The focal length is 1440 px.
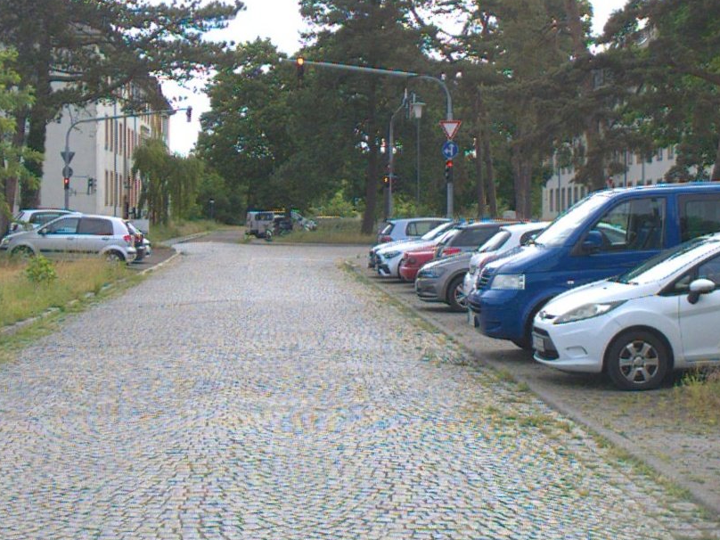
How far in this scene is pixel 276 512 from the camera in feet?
24.6

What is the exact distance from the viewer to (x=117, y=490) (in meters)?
8.08

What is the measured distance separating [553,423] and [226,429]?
2899 mm

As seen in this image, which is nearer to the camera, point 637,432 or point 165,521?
point 165,521

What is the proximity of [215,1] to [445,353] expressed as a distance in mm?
45226

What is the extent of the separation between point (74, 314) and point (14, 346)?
18.6 feet

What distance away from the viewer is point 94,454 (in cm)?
936

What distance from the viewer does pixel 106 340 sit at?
1831cm

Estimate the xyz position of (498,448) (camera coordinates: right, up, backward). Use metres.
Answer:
(0.96, -1.18, -10.09)

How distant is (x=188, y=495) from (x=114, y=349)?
9.42m

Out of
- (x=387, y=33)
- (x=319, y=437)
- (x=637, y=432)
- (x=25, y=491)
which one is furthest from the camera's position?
(x=387, y=33)

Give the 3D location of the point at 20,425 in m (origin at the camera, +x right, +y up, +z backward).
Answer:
(-2.60, -1.13, -10.92)

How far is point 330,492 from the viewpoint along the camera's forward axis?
8.05m

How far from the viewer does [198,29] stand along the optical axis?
202ft

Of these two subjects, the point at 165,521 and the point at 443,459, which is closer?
the point at 165,521

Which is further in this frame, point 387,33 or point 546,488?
point 387,33

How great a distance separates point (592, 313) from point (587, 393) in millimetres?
851

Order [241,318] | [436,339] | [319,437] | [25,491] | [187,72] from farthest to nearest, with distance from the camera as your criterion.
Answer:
[187,72] > [241,318] > [436,339] > [319,437] > [25,491]

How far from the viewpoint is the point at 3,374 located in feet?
48.7

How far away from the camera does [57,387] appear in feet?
43.6

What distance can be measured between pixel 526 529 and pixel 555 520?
0.39 m

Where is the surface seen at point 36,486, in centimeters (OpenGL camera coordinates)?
(-187, -119, -829)

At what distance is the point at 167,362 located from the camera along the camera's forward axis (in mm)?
15403
